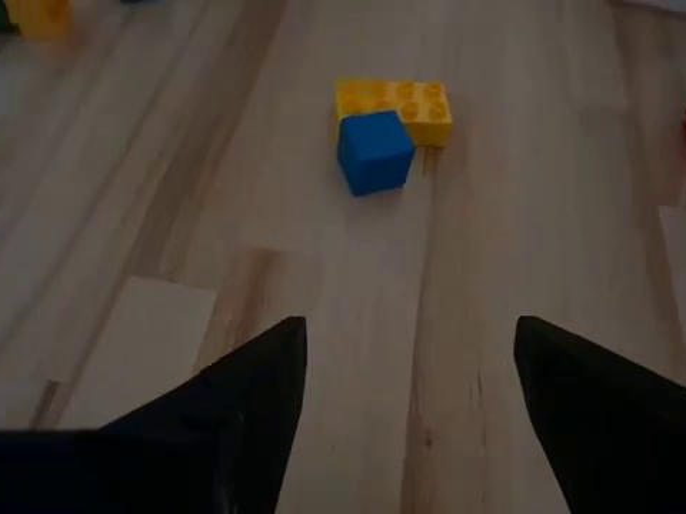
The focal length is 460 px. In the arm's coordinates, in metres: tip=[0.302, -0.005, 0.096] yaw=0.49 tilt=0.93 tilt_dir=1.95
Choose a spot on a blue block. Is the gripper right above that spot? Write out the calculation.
Blue block: at (375, 150)
Spot straight below the gripper: (366, 434)
Error right in the picture ≈ 0.000 m
Error up in the picture ≈ 0.125 m
Picture right, in the arm's axes = (cos(yaw), sin(yaw)) = (cos(0.49), sin(0.49)) = (0.882, 0.471)
Picture up, in the arm's axes = (-sin(yaw), cos(yaw)) = (-0.471, 0.882)
Move = error right · picture right + error up · picture up = 0.000 · (0.882, 0.471) + 0.125 · (-0.471, 0.882) = (-0.059, 0.110) m
Target = tip + move = (0.302, -0.005) + (-0.059, 0.110) = (0.243, 0.105) m
Distance to move = √((-0.059)² + 0.110²) = 0.125 m
Lined up (within 0.02 m)? 0.125 ≥ 0.02, so no
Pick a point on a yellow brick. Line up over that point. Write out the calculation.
Yellow brick: at (398, 104)
Spot straight below the gripper: (366, 434)
Error right in the picture ≈ 0.013 m
Error up in the picture ≈ 0.169 m
Picture right, in the arm's axes = (cos(yaw), sin(yaw)) = (cos(0.49), sin(0.49)) = (0.882, 0.471)
Picture up, in the arm's axes = (-sin(yaw), cos(yaw)) = (-0.471, 0.882)
Move = error right · picture right + error up · picture up = 0.013 · (0.882, 0.471) + 0.169 · (-0.471, 0.882) = (-0.068, 0.155) m
Target = tip + move = (0.302, -0.005) + (-0.068, 0.155) = (0.234, 0.150) m
Distance to move = √((-0.068)² + 0.155²) = 0.169 m
Already lined up (within 0.02 m)? 0.169 ≥ 0.02, so no
